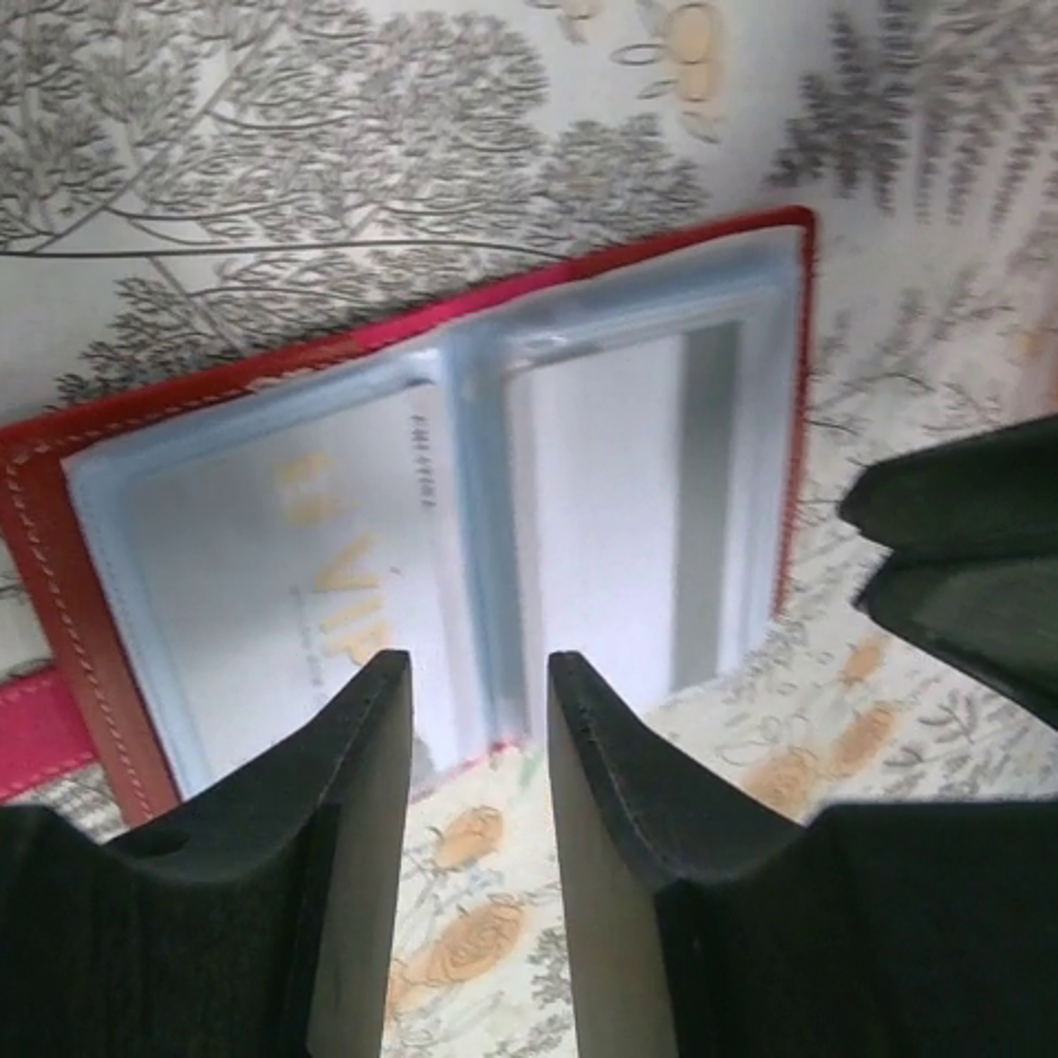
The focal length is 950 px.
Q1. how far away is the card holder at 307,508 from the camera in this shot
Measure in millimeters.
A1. Looking through the camera, the card holder at 307,508 is about 157 mm away.

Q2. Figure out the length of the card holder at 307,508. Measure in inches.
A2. Taking its longest dimension, the card holder at 307,508 measures about 5.7 in.

